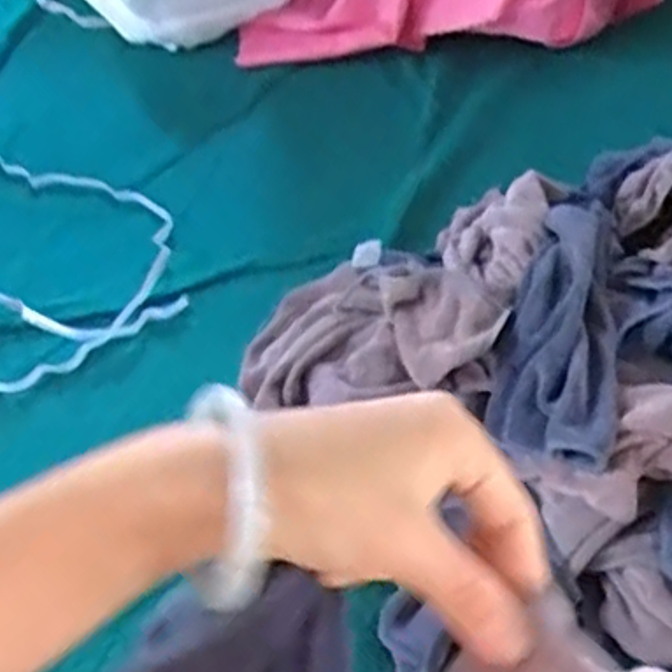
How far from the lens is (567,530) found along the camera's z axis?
0.737 metres

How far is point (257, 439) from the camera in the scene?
0.301 meters

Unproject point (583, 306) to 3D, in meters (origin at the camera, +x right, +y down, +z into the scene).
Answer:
(0.184, -0.022, 0.744)

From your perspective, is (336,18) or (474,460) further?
(336,18)

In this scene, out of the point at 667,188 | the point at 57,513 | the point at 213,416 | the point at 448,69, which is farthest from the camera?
the point at 448,69

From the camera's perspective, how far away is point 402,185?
3.663ft

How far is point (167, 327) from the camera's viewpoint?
1006 mm

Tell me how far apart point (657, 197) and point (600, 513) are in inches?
11.91

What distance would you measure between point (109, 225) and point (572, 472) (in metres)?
0.578

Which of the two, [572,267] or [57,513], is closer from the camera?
[57,513]

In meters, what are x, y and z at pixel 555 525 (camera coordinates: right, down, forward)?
(0.161, 0.139, 0.746)

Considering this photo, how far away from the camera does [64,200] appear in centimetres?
109.6

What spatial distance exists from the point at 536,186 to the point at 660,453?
0.929ft

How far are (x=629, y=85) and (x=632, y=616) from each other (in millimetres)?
702

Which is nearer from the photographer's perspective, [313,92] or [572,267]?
[572,267]

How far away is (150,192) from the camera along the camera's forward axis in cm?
111.6

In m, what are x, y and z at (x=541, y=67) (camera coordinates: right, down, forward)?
(0.250, -0.327, 1.201)

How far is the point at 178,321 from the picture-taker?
1.010m

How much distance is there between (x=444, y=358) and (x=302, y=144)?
0.498m

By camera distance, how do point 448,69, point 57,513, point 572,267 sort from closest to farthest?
point 57,513, point 572,267, point 448,69

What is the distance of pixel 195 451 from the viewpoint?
0.293 metres

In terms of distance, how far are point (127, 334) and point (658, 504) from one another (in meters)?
0.522

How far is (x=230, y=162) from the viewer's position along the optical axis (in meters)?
1.165
